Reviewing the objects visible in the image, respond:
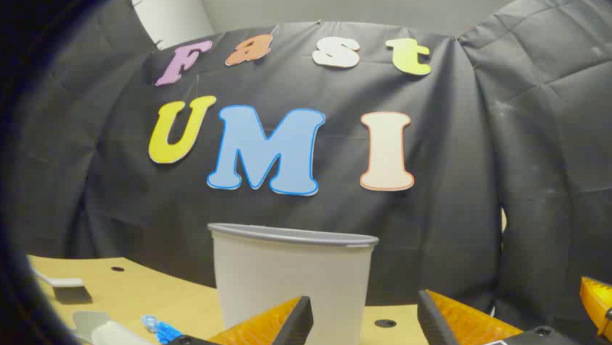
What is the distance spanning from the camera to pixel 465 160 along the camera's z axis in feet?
2.355

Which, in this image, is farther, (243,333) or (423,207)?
(423,207)

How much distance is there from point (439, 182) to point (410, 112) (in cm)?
34.2

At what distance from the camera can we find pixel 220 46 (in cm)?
110.6

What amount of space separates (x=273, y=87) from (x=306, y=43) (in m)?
0.359

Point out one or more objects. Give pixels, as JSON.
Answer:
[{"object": "bin", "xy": [326, 298]}, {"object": "dustpan", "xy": [114, 340]}]

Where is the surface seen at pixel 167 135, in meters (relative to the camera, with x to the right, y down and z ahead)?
(-0.675, -0.208, 0.952)

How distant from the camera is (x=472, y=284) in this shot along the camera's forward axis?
1.950 ft

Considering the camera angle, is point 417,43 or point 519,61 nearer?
point 519,61

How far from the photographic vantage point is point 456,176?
0.713 meters

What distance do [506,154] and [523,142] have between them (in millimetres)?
92

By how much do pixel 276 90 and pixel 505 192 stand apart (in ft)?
3.341

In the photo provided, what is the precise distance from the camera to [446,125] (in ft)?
2.535

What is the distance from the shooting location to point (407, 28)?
986 millimetres

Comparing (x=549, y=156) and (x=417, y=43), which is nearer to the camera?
(x=549, y=156)

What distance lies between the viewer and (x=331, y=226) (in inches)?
29.86

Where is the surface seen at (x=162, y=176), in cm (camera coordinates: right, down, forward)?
(-64.6, 0.4, 88.3)

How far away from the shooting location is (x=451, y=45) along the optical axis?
877mm
